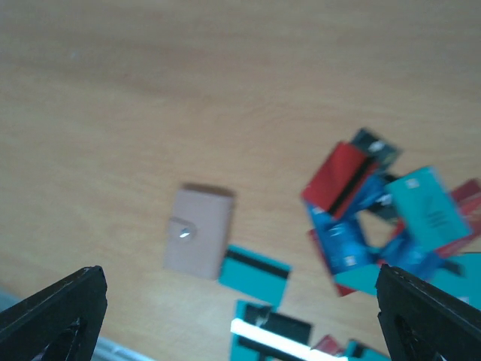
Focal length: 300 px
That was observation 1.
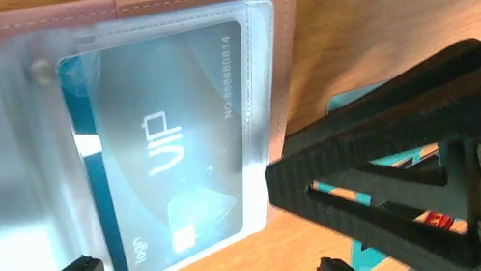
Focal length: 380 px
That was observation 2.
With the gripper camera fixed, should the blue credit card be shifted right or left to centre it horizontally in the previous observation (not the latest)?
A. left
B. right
A
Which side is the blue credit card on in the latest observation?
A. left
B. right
A
